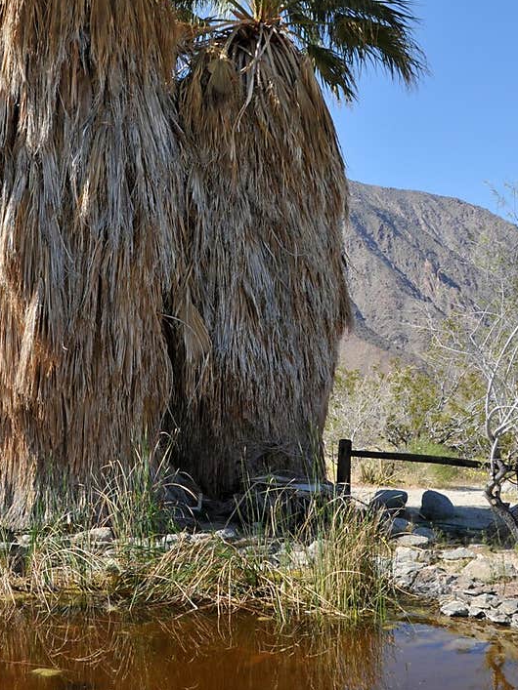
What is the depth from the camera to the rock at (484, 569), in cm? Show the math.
Edges: (462, 570), (506, 575)
Real size across the line of sight: about 34.2 cm
Size in the image = sqrt((506 - 462)^2 + (575 - 570)^2) = 44 px
Focal length: about 960 px
Depth = focal length * real size / size in the image = 960 * 34.2 / 44 = 746.2 cm
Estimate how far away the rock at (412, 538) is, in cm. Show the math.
Edges: (396, 538), (433, 542)
Real size across the line of sight: about 33.0 cm
Size in the image = sqrt((433 - 396)^2 + (542 - 538)^2) = 37 px
Depth = focal length * real size / size in the image = 960 * 33.0 / 37 = 856.2 cm
